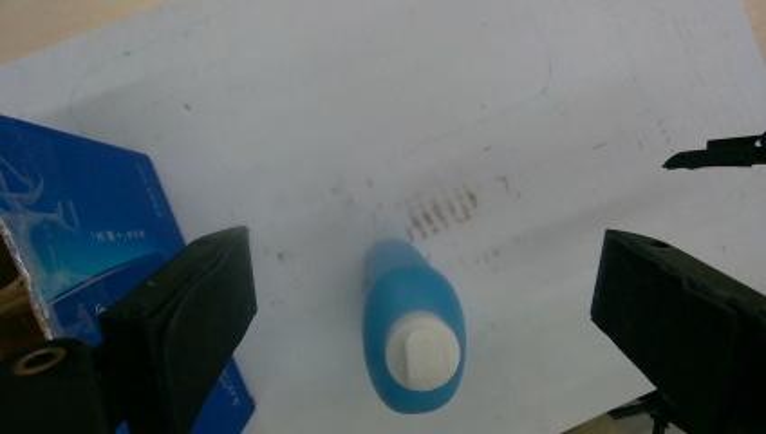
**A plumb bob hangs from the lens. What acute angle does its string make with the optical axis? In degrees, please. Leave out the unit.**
3

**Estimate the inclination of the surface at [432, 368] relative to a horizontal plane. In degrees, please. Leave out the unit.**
8

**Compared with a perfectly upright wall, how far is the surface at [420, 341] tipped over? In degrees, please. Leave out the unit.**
75

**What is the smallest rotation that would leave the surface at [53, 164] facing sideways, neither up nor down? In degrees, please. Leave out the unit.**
1

